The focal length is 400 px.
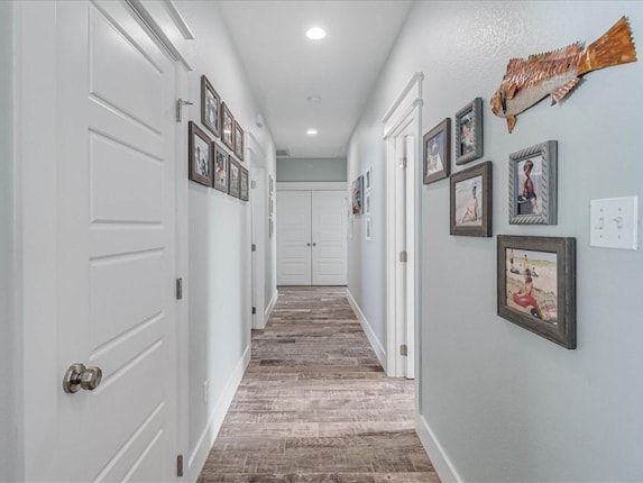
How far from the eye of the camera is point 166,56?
150 cm

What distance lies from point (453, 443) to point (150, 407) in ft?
4.26

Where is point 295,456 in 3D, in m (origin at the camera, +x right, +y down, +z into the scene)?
(-0.14, 1.15, 2.10)

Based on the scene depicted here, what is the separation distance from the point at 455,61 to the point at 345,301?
5053 millimetres

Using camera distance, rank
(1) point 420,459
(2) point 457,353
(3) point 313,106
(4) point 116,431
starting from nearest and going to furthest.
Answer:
(4) point 116,431, (2) point 457,353, (1) point 420,459, (3) point 313,106

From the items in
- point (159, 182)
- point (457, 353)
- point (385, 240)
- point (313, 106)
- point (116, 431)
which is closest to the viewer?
point (116, 431)

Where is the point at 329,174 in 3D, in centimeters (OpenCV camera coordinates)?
(15, -132, 781)

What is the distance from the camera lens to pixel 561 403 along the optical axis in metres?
1.03

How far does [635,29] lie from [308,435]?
230cm

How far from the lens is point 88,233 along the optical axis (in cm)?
97

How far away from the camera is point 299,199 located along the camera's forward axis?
7945 millimetres

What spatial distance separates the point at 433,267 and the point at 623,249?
123 cm

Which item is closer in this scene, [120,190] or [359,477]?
[120,190]

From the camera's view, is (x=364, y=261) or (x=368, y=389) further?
(x=364, y=261)

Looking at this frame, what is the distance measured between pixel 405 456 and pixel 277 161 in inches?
252

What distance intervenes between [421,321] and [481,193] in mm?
1016

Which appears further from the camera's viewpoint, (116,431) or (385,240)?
(385,240)

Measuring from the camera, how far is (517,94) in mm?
1189

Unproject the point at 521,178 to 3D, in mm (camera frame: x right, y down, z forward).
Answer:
(592, -188, 1185)

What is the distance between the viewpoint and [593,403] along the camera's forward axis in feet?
3.00

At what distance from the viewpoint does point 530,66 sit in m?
1.13

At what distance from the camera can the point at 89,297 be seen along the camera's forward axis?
0.98m

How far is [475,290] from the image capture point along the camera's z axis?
5.09 ft
